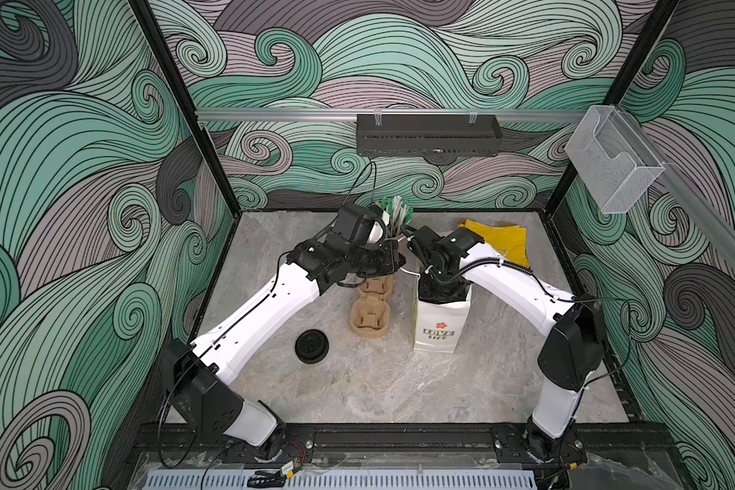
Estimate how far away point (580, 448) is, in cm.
73.9
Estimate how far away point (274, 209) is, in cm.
126.8
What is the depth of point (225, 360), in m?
0.417
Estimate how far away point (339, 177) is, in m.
1.175
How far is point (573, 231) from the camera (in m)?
1.139
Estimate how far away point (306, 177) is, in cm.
117.7
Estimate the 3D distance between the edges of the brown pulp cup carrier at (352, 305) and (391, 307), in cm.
11.0
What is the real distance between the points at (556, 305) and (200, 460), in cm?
80.0
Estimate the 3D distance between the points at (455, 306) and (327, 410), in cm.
41.2
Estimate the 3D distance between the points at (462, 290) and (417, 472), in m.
0.410
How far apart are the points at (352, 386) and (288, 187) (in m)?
0.717
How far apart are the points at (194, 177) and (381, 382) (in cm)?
81.6
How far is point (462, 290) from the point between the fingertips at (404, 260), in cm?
14.2
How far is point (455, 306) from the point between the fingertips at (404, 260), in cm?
14.8
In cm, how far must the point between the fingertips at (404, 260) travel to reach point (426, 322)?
16.4
